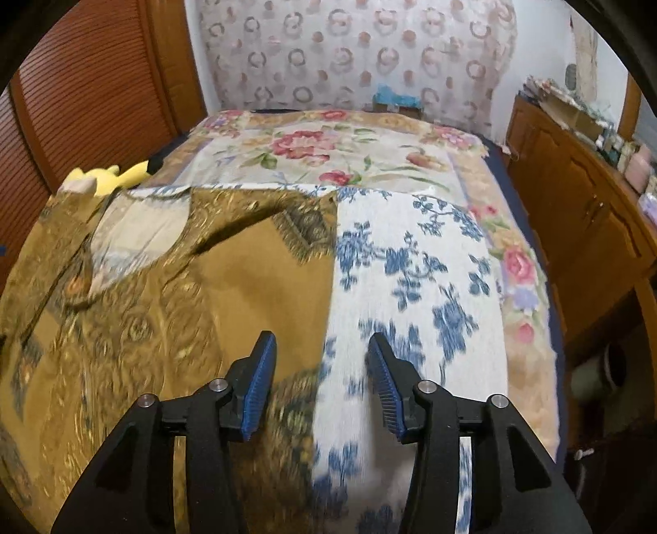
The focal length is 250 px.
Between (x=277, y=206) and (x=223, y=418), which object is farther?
(x=277, y=206)

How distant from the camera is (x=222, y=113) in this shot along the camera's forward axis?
1.114 meters

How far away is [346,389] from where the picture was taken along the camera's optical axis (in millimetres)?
121

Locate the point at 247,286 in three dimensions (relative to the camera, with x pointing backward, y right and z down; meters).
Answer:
(-0.153, -0.046, 0.009)

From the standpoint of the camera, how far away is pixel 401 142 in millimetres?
863

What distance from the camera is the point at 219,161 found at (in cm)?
84.1

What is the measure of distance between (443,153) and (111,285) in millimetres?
1033

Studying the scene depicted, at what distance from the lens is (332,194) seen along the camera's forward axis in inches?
7.26

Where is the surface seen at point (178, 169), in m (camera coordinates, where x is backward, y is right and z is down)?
(-0.791, -0.542, -0.392)

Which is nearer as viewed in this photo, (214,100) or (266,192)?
(266,192)

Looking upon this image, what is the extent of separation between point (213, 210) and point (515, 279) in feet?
1.962

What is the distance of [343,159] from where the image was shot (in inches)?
30.58

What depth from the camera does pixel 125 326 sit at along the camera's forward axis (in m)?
0.137

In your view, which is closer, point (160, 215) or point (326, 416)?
point (326, 416)

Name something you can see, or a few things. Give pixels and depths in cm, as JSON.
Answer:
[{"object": "bed", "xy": [329, 156], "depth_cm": 79.3}]

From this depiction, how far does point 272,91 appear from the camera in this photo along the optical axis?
5.168ft

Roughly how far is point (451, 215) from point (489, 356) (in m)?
0.120

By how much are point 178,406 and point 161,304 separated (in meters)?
0.108
